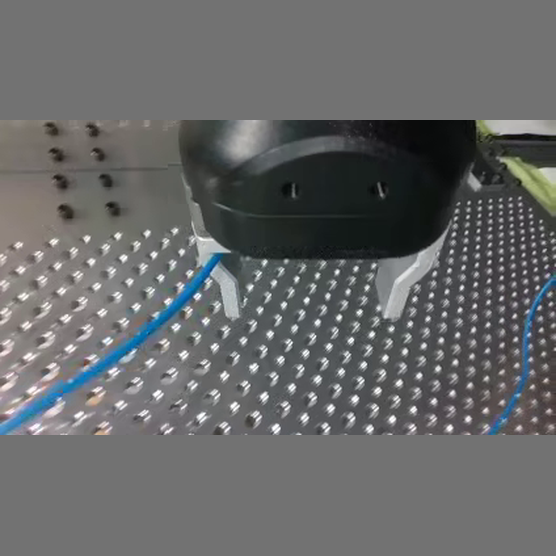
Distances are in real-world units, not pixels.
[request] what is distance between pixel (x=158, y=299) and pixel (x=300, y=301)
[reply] About 10.3 centimetres.
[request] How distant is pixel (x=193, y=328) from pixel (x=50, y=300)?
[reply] About 8.6 centimetres.
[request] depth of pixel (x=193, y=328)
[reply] About 26.1 centimetres.
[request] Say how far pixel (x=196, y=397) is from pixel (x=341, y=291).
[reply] About 14.4 centimetres.
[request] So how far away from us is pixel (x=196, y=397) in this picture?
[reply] About 23.6 centimetres.
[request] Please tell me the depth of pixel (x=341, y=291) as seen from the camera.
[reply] About 32.0 centimetres.
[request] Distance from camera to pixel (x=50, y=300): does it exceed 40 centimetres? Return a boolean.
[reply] False
